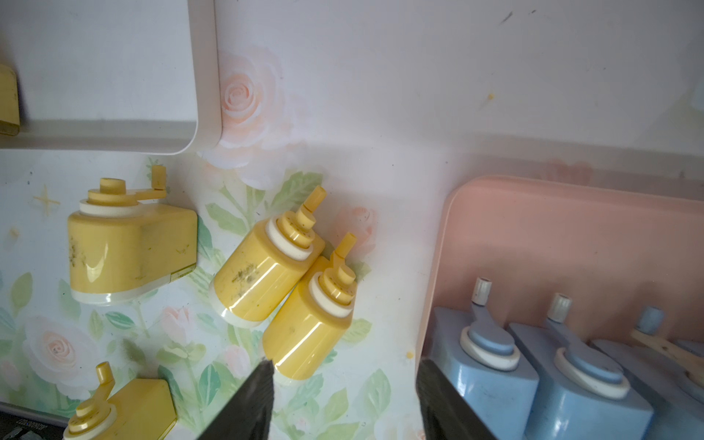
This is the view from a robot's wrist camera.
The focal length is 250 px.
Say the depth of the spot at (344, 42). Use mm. 200 mm
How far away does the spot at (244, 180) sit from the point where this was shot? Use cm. 23.2 cm
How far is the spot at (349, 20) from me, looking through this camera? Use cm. 19.7 cm
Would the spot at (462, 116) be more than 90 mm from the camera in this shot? yes
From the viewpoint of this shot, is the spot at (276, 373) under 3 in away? no
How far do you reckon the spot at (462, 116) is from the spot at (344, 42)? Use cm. 11.1 cm
